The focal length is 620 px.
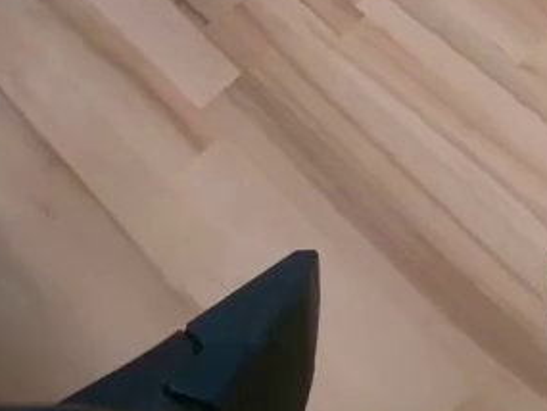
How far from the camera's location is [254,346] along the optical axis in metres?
0.072

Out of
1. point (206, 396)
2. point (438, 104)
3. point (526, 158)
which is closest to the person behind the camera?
point (206, 396)

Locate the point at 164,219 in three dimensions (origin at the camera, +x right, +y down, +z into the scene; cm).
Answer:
(-7.2, 0.9, 44.8)

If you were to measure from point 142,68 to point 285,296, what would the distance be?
16.94 inches

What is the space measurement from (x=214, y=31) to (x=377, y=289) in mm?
233

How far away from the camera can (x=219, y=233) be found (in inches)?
17.18

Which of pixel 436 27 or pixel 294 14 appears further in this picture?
pixel 294 14

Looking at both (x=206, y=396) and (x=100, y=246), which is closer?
(x=206, y=396)

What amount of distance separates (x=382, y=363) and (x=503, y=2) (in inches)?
10.82

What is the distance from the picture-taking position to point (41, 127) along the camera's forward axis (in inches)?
19.38

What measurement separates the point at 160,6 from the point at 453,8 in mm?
229

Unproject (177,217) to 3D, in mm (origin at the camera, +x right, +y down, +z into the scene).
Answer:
(-63, 8, 447)

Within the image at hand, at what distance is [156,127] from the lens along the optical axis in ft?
1.545

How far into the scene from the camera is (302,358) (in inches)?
3.65

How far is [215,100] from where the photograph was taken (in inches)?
18.37

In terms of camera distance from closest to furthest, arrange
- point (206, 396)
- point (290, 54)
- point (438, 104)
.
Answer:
1. point (206, 396)
2. point (438, 104)
3. point (290, 54)

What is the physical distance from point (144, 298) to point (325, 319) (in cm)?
12.1

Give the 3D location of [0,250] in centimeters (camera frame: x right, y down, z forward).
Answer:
(-18.4, 3.0, 47.0)

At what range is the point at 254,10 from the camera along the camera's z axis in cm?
48.3

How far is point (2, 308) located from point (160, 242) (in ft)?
0.366

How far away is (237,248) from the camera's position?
1.411ft

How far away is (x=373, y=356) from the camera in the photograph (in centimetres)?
38.9

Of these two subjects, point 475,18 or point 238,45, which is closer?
point 475,18
